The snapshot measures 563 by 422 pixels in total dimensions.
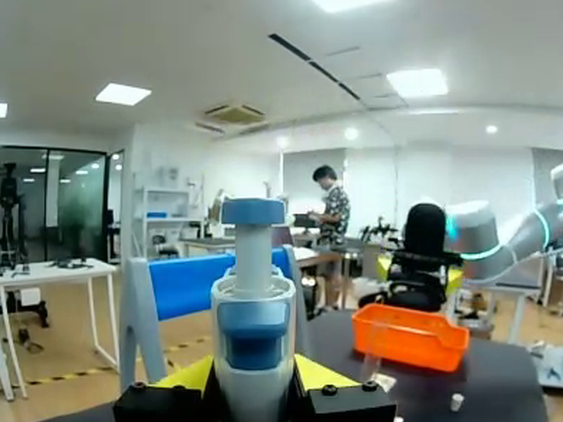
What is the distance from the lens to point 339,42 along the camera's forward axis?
240.8 cm

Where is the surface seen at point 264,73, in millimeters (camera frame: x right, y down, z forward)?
(-152, -1521, 3128)

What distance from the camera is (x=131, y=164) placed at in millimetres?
4531

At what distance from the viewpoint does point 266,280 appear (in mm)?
91

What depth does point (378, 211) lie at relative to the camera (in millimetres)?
5553

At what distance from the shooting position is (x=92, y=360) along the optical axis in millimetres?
1685

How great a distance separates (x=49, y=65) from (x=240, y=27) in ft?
6.555

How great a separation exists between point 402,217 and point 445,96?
2.560 m

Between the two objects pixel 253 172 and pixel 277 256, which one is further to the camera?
pixel 253 172

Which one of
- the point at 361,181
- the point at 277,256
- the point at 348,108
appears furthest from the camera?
the point at 361,181

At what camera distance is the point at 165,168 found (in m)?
4.759

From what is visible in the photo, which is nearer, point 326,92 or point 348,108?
point 326,92

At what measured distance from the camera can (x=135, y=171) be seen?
4.541 meters

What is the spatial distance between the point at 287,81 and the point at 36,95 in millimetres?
3207

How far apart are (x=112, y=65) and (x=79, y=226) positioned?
3580 millimetres

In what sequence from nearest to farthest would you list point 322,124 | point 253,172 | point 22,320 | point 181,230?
point 22,320, point 322,124, point 181,230, point 253,172

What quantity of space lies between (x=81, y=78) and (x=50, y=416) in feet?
10.861

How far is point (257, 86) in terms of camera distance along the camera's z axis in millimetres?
3493

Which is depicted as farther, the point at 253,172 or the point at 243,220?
the point at 253,172

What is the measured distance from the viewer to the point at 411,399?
45.3cm

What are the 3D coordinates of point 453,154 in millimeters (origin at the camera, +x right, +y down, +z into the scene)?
(3070, -1075, 4781)

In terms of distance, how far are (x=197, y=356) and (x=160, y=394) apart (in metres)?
2.292

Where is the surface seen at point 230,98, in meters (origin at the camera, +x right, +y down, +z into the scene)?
(-0.646, -1.515, 3.835)
